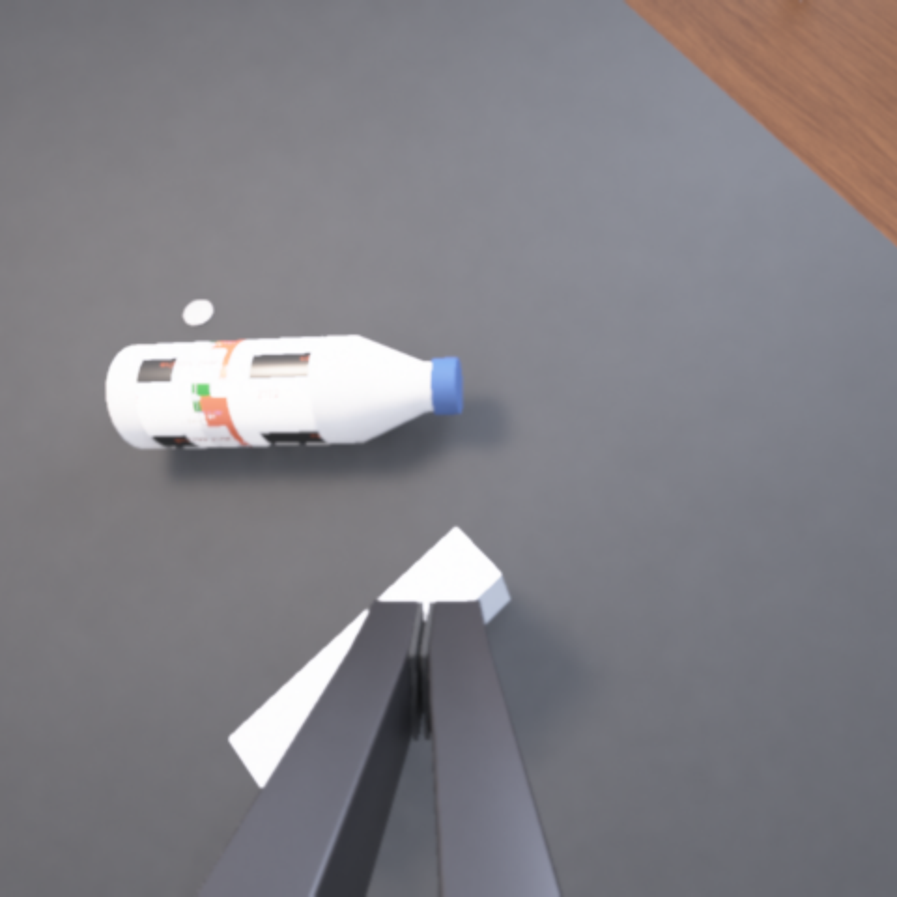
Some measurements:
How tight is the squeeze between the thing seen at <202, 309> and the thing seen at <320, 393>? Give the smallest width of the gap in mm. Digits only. 44
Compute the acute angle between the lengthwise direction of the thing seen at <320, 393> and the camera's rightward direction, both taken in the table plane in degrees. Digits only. 2
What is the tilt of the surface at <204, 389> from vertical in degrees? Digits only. 67
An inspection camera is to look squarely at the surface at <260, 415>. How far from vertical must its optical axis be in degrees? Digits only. 53
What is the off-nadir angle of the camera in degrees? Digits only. 25
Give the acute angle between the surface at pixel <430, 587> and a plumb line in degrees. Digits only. 90
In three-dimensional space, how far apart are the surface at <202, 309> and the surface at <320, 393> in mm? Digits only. 151
